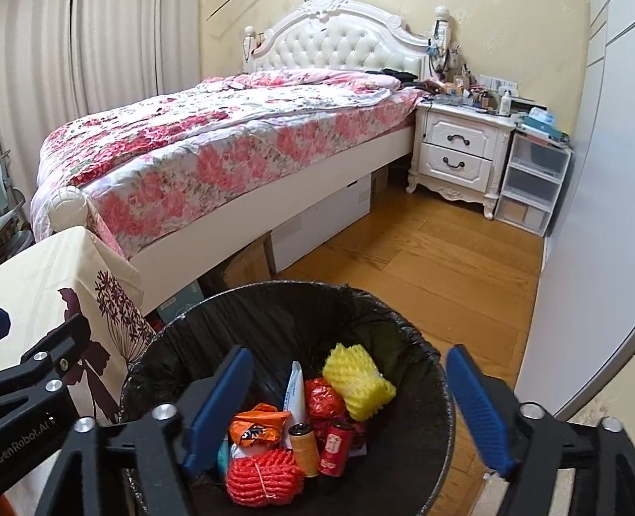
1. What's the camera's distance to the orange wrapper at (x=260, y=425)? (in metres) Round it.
0.27 m
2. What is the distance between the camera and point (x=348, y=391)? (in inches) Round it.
11 in
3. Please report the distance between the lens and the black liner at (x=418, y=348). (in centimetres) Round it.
24 cm
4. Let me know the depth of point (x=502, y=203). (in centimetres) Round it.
145 cm
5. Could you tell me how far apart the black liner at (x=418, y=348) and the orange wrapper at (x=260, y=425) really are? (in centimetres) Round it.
17 cm
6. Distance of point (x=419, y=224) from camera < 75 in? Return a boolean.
true
